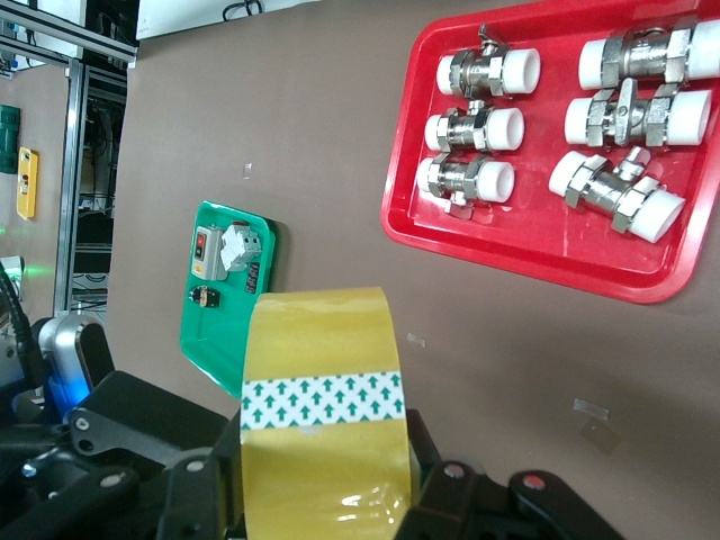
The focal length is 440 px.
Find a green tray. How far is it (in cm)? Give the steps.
Location: (214, 332)
Endpoints: (208, 374), (239, 210)
Span in pixels = √((239 - 208)² + (374 - 210)²) = 167 px
Actual span ≈ 32.9 cm
Distance from the camera = focal length · actual span / span in pixels = 440 · 32.9 / 167 = 86.7 cm
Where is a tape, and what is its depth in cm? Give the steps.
Location: (323, 428)
Endpoints: (241, 417), (404, 412)
Span in pixels = √((404 - 241)² + (417 - 412)²) = 163 px
Actual span ≈ 4.9 cm
Distance from the camera = focal length · actual span / span in pixels = 440 · 4.9 / 163 = 13.2 cm
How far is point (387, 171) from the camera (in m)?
0.59
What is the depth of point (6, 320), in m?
0.26
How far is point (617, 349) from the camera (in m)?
0.40
